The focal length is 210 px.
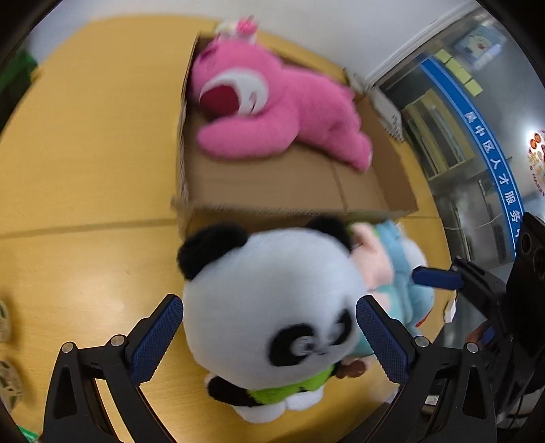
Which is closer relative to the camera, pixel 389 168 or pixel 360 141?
pixel 360 141

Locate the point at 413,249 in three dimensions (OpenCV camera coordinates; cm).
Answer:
(24.5, 2.4, 29.4)

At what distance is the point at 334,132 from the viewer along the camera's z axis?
0.988 ft

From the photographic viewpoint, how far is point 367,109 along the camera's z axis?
1.431 ft

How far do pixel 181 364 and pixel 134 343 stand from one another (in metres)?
0.15

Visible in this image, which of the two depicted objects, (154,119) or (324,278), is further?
(154,119)

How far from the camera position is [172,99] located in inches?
10.16

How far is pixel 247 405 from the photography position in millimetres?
142

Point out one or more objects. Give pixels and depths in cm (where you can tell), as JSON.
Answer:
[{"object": "open cardboard box", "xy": [273, 191], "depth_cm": 28.3}, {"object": "panda", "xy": [273, 307], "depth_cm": 11.8}, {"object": "pink bear", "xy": [273, 109], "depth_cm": 24.7}, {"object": "table", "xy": [85, 177]}]

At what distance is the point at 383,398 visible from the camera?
0.924 feet

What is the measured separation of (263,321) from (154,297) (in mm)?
135

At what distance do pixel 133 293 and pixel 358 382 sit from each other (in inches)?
14.13

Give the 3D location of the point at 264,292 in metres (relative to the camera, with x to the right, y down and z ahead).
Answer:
(-0.003, 0.034, 0.120)

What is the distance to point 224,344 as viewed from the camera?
0.12m

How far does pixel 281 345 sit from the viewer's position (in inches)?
4.52

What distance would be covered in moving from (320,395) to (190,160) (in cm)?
31.7

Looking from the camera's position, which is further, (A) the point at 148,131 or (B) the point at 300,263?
(A) the point at 148,131

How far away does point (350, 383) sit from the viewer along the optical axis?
260 mm
